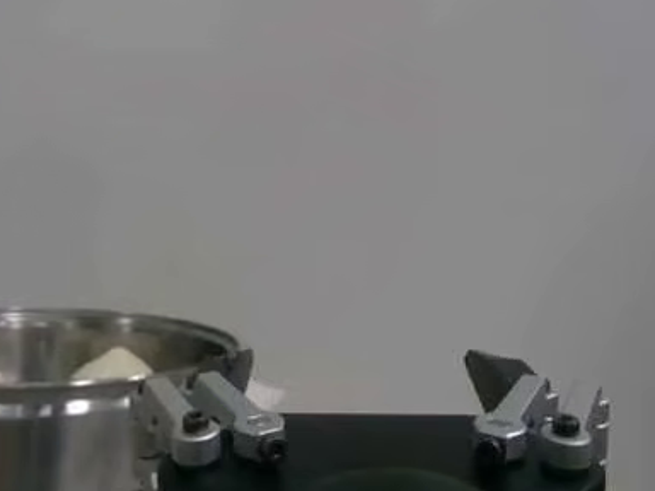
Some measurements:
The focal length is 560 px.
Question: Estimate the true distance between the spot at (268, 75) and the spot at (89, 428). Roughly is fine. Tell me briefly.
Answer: Best guess: 47 centimetres.

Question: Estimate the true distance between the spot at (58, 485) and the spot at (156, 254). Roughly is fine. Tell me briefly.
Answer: Best guess: 40 centimetres.

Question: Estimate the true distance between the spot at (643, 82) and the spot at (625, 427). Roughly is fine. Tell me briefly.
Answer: Best guess: 36 centimetres.

